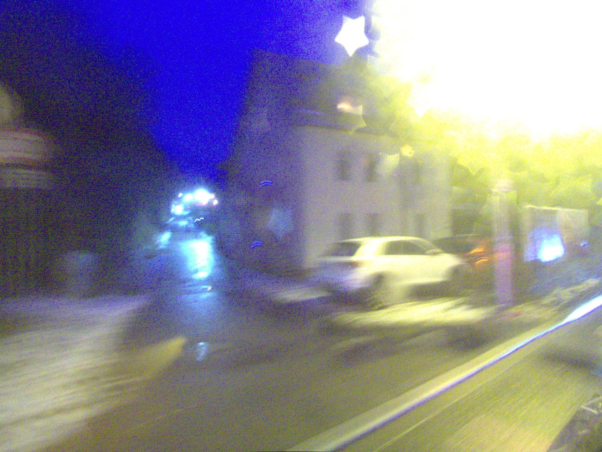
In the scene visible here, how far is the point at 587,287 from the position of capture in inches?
326

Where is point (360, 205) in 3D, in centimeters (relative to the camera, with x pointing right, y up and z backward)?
(284, 95, -1799)

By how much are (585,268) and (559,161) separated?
221 inches

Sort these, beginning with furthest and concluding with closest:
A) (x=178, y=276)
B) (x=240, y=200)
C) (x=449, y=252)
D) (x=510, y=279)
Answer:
(x=240, y=200) → (x=178, y=276) → (x=449, y=252) → (x=510, y=279)

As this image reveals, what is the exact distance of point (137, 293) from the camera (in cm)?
1439

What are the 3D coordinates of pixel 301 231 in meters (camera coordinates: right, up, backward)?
(0.00, -0.22, -17.06)

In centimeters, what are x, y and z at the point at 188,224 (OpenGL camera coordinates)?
(-1800, 30, -5940)

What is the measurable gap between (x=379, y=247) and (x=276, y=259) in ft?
30.8

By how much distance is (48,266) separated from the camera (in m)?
11.6

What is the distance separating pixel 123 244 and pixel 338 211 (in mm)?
15333

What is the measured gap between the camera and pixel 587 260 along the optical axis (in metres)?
10.9

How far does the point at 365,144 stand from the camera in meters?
18.2

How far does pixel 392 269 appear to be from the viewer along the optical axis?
8.27 meters

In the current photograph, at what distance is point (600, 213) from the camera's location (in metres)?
14.0

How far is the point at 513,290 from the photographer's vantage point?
7.31 meters

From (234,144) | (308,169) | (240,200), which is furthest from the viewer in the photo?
(234,144)

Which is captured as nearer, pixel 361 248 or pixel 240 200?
pixel 361 248

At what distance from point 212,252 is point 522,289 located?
25.0 m

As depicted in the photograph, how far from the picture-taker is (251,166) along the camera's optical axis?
75.2 feet

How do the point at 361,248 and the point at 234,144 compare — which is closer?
the point at 361,248

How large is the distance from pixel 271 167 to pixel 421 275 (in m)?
12.8

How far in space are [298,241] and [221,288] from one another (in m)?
4.34

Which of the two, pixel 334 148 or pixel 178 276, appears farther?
pixel 178 276
